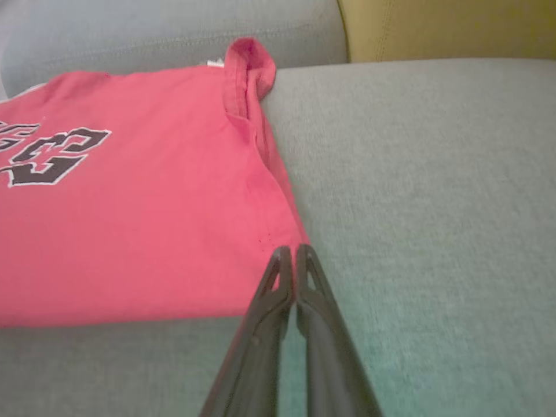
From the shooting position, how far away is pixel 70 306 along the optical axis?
0.160 m

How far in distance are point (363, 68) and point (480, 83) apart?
0.109 m

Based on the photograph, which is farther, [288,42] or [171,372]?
[288,42]

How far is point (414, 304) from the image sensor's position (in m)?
0.150

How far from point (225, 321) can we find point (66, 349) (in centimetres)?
9.1

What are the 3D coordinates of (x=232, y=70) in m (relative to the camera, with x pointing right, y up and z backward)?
(-0.042, 0.128, -0.277)

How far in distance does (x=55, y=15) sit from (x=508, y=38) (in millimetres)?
646

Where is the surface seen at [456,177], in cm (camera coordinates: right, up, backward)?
(12.4, 2.2, -19.5)

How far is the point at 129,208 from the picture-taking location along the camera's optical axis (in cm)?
19.3

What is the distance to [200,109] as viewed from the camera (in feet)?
0.842

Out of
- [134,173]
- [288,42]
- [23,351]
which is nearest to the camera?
[23,351]

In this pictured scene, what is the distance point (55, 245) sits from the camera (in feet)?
0.588

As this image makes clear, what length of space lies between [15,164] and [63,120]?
0.062 m

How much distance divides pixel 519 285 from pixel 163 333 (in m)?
0.202

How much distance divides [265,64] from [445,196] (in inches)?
8.46

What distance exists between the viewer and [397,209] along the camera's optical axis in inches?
7.22

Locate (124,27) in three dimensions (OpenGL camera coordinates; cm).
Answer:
(-22.1, 26.0, -43.2)

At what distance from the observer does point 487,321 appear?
143 millimetres

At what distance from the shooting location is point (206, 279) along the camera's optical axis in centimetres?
16.0

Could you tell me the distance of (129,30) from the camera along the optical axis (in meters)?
0.430

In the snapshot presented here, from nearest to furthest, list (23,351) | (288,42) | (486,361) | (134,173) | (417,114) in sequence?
(486,361)
(23,351)
(134,173)
(417,114)
(288,42)

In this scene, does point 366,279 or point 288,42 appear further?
point 288,42

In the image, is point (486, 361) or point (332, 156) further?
point (332, 156)
